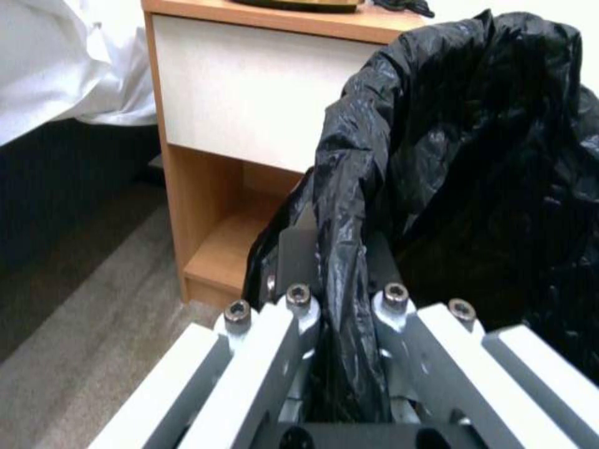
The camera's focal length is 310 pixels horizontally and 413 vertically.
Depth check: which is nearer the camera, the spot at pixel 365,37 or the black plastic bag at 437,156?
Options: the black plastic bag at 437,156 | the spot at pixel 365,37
the black plastic bag at 437,156

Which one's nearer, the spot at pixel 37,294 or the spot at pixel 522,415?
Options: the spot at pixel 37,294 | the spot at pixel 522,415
the spot at pixel 522,415

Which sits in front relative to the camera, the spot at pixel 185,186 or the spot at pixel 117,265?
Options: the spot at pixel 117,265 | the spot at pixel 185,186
the spot at pixel 185,186

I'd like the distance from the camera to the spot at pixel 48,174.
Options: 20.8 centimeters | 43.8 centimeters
43.8 centimeters

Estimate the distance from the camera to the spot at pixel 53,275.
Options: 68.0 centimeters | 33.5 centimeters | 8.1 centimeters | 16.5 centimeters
68.0 centimeters

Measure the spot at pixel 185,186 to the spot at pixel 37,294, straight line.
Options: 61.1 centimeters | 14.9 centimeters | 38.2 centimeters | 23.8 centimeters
38.2 centimeters

